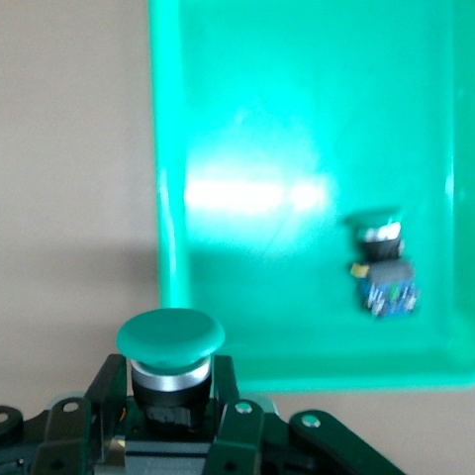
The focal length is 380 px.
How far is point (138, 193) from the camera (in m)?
0.308
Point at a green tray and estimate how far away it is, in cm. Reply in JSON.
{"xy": [307, 114], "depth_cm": 30.1}
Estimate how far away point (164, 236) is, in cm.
28.7
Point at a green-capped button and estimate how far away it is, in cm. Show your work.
Pixel: (166, 338)
Edge pixels: (117, 340), (223, 340)
Size in the image = 223 − 117 = 106 px
Physical size ≈ 3.8 cm
Distance from the camera = focal length × physical size / size in the image = 380 × 3.8 / 106 = 13.6 cm
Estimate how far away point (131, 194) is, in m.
0.308
